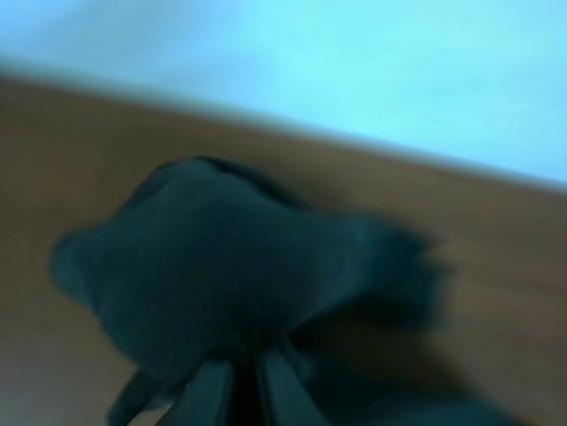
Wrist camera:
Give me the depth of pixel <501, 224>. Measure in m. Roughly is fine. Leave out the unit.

0.38

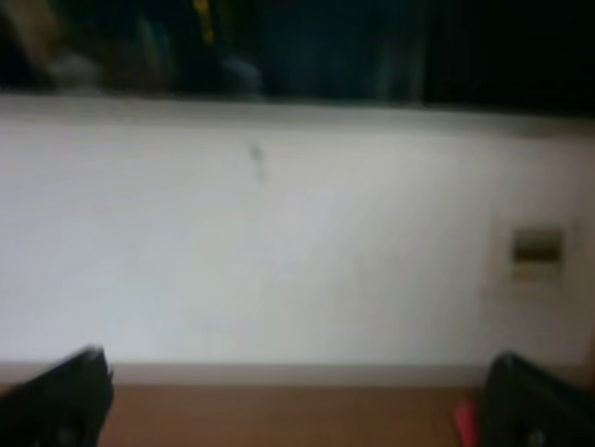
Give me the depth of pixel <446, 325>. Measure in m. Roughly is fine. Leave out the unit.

0.62

